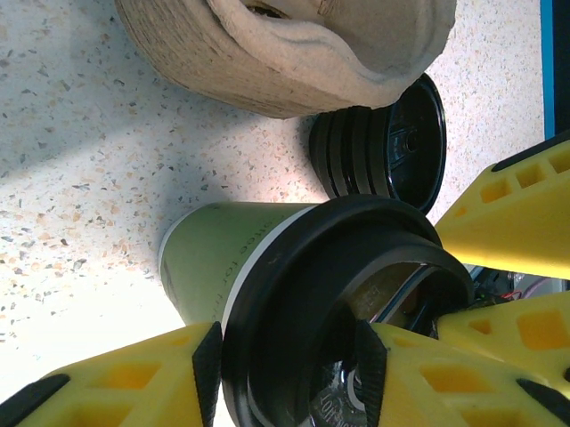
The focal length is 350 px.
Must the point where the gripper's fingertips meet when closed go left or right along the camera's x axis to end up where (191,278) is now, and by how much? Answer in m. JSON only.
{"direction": "left", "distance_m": 0.038}

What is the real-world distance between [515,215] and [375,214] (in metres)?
0.053

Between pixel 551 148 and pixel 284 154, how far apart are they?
0.451 ft

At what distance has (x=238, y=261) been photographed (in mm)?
113

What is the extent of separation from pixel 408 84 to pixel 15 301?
0.598 ft

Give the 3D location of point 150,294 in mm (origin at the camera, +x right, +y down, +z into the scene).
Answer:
(-70, 43, 181)

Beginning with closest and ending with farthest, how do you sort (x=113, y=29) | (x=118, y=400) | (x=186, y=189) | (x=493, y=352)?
1. (x=118, y=400)
2. (x=493, y=352)
3. (x=113, y=29)
4. (x=186, y=189)

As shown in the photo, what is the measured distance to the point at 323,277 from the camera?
0.089m

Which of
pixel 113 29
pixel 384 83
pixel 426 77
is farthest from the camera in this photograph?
pixel 426 77

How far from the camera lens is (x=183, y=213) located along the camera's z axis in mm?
186

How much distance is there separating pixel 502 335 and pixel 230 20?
0.108m

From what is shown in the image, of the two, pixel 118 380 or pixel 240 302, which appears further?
pixel 240 302

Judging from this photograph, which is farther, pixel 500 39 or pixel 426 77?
pixel 500 39

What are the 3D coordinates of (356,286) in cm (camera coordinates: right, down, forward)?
(1.8, 1.8, 8.7)

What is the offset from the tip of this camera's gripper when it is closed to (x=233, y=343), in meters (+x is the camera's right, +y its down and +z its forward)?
(-0.014, -0.001, -0.004)

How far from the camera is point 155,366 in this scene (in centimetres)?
6.9

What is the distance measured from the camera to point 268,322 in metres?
0.089

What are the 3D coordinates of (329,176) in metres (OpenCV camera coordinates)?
(0.027, -0.022, 0.211)

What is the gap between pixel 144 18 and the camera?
0.349ft

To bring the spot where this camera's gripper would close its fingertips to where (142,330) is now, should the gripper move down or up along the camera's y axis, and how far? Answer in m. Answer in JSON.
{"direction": "down", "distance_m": 0.028}

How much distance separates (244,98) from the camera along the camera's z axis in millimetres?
128

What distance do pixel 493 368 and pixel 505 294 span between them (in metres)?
0.453

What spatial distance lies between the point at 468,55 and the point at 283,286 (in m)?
0.348

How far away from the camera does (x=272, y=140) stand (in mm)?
214

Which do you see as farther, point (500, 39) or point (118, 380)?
point (500, 39)

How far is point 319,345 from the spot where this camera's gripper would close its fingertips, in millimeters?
12

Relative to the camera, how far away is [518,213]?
0.393ft
